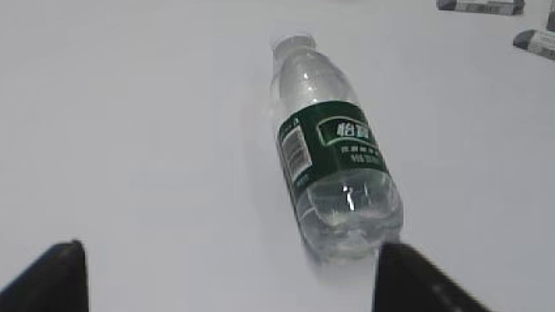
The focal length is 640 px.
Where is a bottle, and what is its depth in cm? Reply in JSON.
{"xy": [341, 188], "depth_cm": 36.5}
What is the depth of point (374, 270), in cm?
38.1
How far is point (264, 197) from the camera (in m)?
0.420
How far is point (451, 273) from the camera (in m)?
0.378
